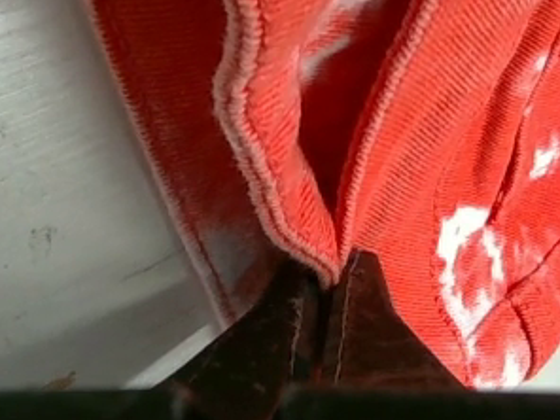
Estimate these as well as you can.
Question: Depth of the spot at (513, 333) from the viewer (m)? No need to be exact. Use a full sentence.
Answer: From the viewpoint of this photo, the spot at (513, 333) is 0.19m away.

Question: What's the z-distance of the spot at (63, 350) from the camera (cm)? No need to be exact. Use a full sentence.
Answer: The depth of the spot at (63, 350) is 13cm.

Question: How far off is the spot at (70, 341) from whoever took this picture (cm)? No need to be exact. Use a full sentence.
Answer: Looking through the camera, the spot at (70, 341) is about 13cm away.

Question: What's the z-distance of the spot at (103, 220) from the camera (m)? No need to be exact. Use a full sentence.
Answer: Seen from the camera, the spot at (103, 220) lies at a depth of 0.12m.

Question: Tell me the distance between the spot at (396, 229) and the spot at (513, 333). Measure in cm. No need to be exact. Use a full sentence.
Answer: Taking depth into account, the spot at (396, 229) and the spot at (513, 333) are 6cm apart.

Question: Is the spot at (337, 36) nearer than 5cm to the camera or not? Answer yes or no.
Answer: No.

